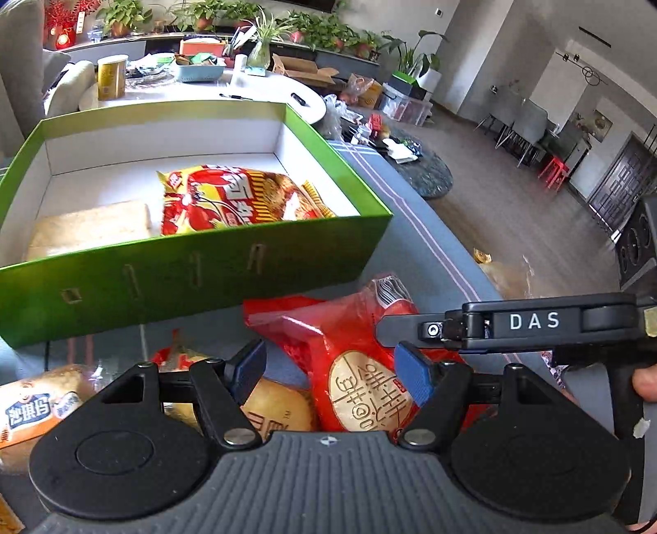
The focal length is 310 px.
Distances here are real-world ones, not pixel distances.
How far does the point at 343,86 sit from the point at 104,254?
2621 mm

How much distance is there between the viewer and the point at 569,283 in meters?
1.772

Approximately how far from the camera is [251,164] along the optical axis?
0.318 m

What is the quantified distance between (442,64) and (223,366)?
4336 mm

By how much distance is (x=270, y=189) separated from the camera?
225 mm

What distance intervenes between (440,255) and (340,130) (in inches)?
26.56

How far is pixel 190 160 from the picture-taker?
290 mm

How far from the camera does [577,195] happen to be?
3.878m

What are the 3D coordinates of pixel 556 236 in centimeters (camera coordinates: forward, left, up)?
(227.3, -211.8, 36.2)

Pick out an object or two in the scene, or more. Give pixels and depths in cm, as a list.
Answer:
- green box [197,271]: 15.5 cm

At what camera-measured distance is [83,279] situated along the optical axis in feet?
0.384

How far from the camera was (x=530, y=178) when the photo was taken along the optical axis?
129.35 inches

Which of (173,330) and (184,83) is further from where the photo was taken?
(184,83)

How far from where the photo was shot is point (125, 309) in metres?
0.148

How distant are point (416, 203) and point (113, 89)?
0.798m

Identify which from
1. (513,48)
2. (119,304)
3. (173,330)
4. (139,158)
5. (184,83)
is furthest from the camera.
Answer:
(513,48)

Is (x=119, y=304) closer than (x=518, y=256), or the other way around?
(x=119, y=304)

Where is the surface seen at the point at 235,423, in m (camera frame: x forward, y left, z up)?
(0.065, 0.022, -0.035)
